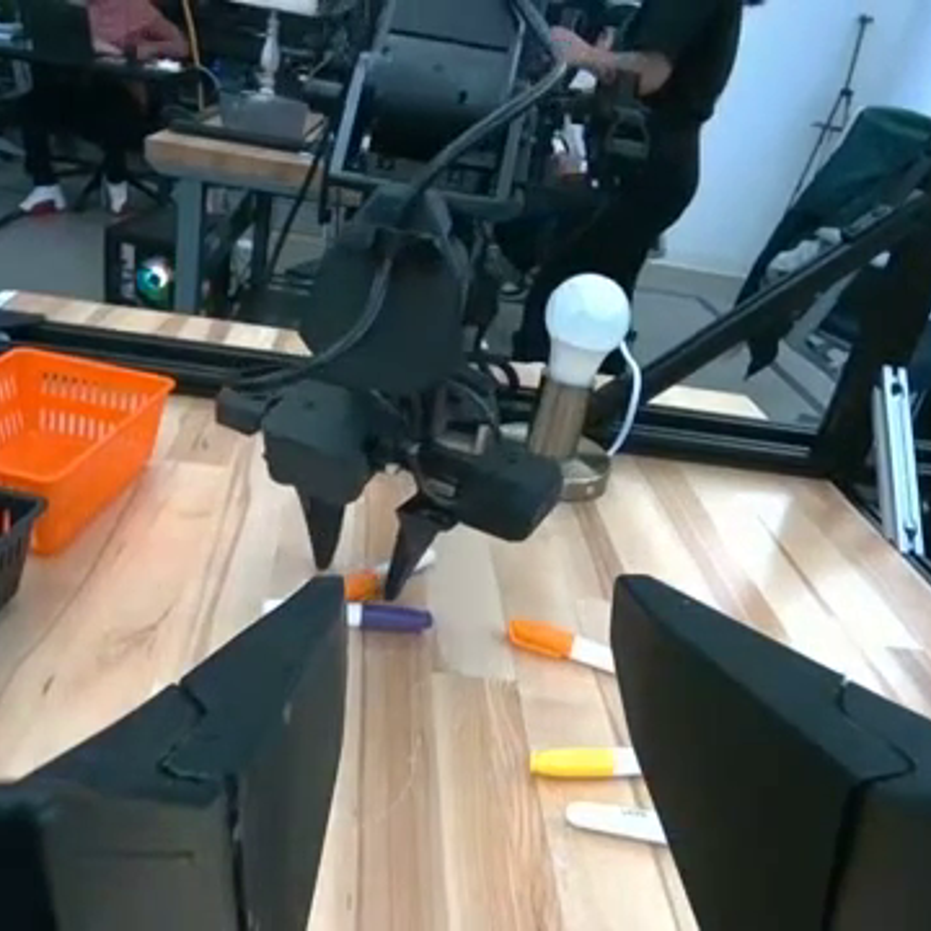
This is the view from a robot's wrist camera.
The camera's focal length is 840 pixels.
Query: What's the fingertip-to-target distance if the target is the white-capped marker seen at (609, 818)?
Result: Approx. 28.3 centimeters
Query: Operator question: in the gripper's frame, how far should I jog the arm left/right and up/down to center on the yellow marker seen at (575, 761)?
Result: Right by 6.2 centimeters and down by 19.4 centimeters
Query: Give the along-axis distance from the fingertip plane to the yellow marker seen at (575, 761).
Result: Approx. 21.1 centimeters
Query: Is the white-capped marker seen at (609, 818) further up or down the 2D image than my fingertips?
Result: Down
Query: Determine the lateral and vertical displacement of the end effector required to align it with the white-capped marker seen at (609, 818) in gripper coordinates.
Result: Right by 7.2 centimeters and down by 20.2 centimeters
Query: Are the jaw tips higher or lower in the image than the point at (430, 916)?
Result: Higher
